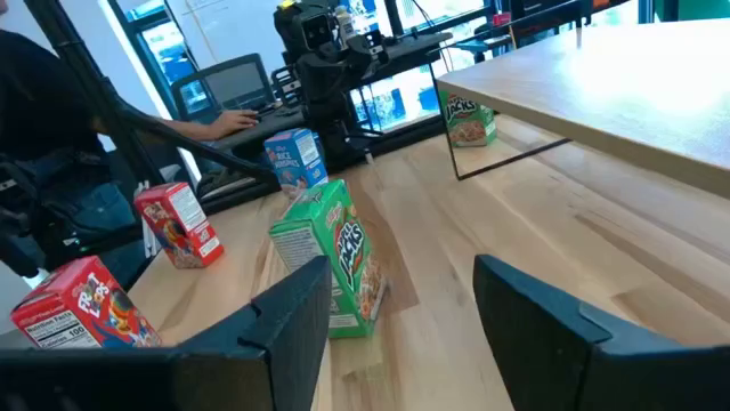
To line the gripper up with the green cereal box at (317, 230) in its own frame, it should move 5.0 centimetres left and 5.6 centimetres down.
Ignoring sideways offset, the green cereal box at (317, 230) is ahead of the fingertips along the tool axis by 15.2 centimetres.
